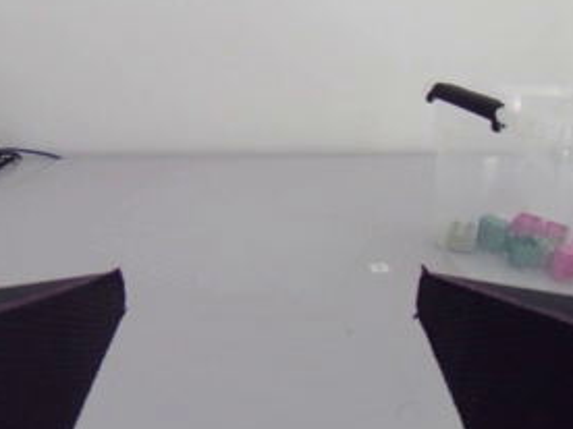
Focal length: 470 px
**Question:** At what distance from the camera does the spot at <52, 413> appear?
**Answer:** 7.2 cm

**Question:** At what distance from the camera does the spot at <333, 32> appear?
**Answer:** 73.0 cm

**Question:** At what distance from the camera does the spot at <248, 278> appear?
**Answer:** 45.2 cm

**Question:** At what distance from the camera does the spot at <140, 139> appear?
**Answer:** 78.3 cm

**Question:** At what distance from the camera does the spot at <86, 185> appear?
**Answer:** 65.9 cm

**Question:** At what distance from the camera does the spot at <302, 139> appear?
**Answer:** 80.7 cm

